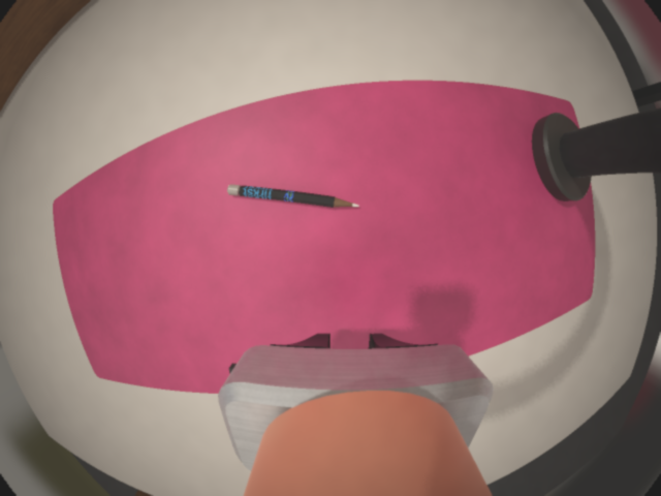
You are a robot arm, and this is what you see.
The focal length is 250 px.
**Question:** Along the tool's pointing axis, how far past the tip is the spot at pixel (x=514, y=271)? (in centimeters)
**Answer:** About 3.7 cm.

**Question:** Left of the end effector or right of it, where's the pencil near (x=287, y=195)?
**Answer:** Left.

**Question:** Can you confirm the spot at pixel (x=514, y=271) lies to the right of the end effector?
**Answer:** Yes.

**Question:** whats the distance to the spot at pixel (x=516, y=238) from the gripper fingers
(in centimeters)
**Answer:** About 16.9 cm.

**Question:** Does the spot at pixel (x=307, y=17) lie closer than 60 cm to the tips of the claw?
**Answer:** Yes.

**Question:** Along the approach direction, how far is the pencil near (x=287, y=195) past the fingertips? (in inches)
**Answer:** About 1.0 in.

